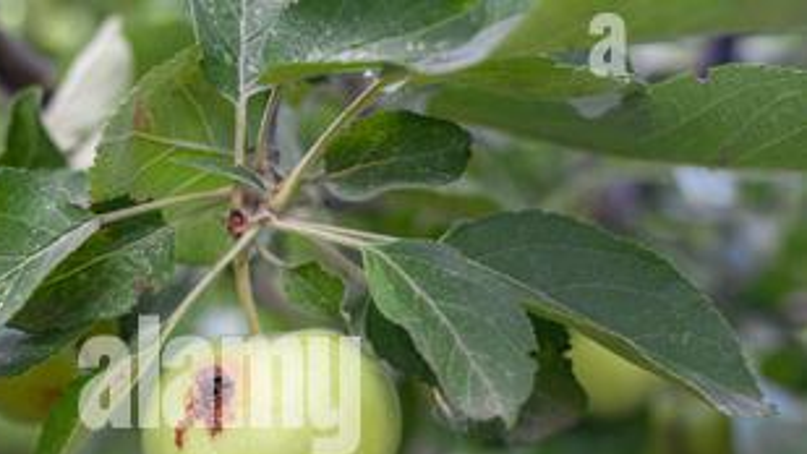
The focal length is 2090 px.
Measure how far the green apple at (272, 437) and the leaf stem at (325, 142) are from each other. No need to be exact. Roughly 68 millimetres.
Could you tell me how long the leaf stem at (325, 142) is in the real world? No need to be exact. Roughly 39 millimetres.
Work out how far the leaf stem at (325, 142) is from the camera's viewpoint. No need to be exact. Depth: 471 millimetres.
